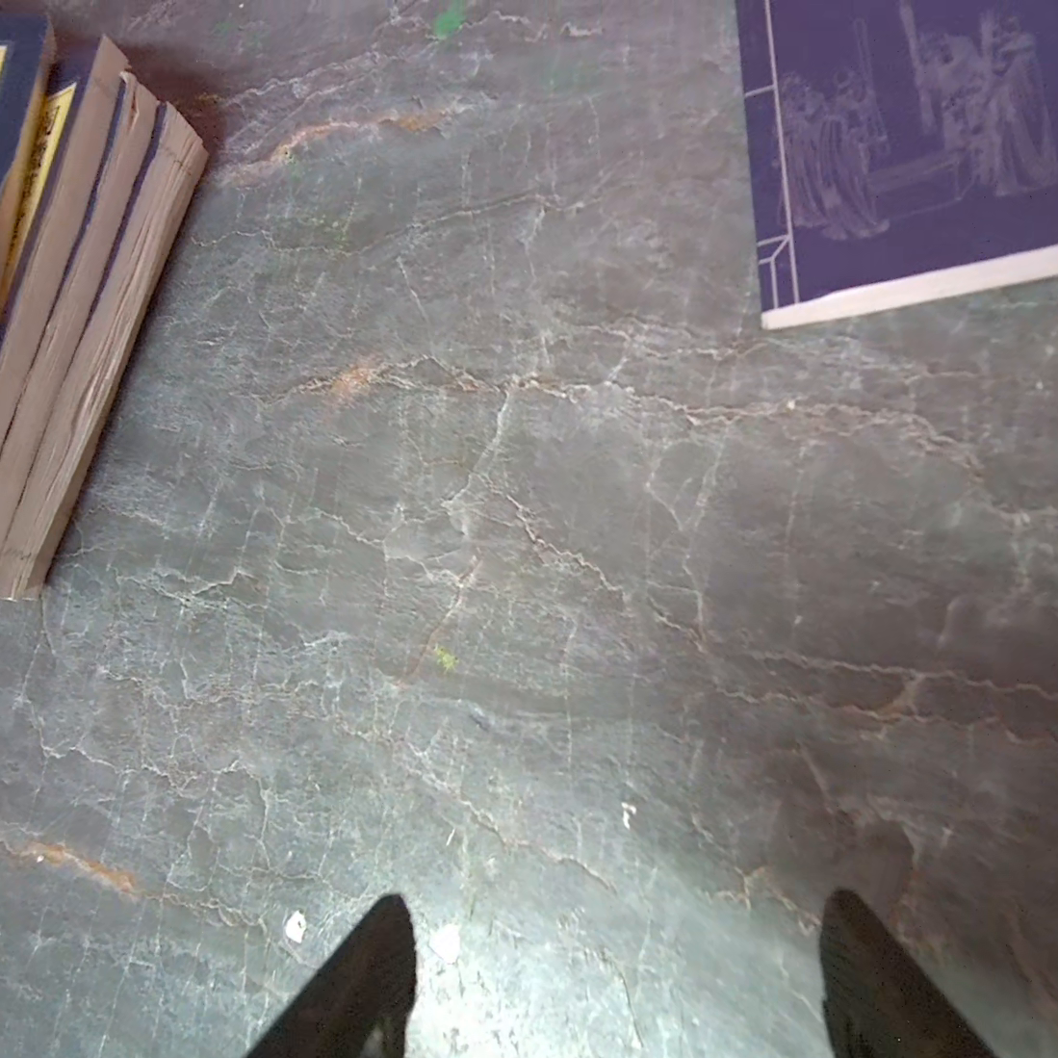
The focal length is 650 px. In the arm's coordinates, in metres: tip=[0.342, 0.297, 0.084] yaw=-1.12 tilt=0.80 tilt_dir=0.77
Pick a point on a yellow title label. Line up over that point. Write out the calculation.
Yellow title label: pixel (56, 110)
Where the gripper would land: (703, 874)
Gap right in the picture ≈ -0.212 m
Gap up in the picture ≈ 0.232 m
Picture right, in the arm's axes = (cos(yaw), sin(yaw)) = (cos(-1.12), sin(-1.12)) = (0.436, -0.900)
Picture up, in the arm's axes = (-sin(yaw), cos(yaw)) = (0.900, 0.436)
Move = gap right × picture right + gap up × picture up = -0.212 × (0.436, -0.900) + 0.232 × (0.900, 0.436) = (0.116, 0.292) m
New position = tip + move = (0.342, 0.297) + (0.116, 0.292) = (0.458, 0.589) m
Distance to move = √(0.116² + 0.292²) = 0.314 m
Already lined up (within 0.02 m)? 0.314 ≥ 0.02, so no
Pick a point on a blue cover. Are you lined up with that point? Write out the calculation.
Blue cover: pixel (954, 130)
Where the gripper would land: (703, 874)
Gap right in the picture ≈ 0.076 m
Gap up in the picture ≈ 0.175 m
Picture right, in the arm's axes = (cos(yaw), sin(yaw)) = (cos(-1.12), sin(-1.12)) = (0.436, -0.900)
Picture up, in the arm's axes = (-sin(yaw), cos(yaw)) = (0.900, 0.436)
Move = gap right × picture right + gap up × picture up = 0.076 × (0.436, -0.900) + 0.175 × (0.900, 0.436) = (0.191, 0.008) m
New position = tip + move = (0.342, 0.297) + (0.191, 0.008) = (0.533, 0.305) m
Distance to move = √(0.191² + 0.008²) = 0.191 m
Lined up (within 0.02 m)? 0.191 ≥ 0.02, so no
